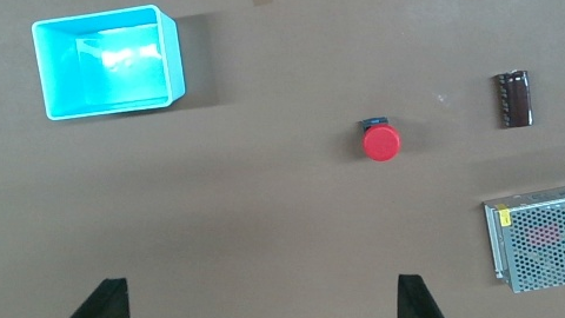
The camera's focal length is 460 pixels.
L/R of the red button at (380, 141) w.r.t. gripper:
Right.
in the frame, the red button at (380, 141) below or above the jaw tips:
Above.
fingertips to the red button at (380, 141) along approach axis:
31 cm.
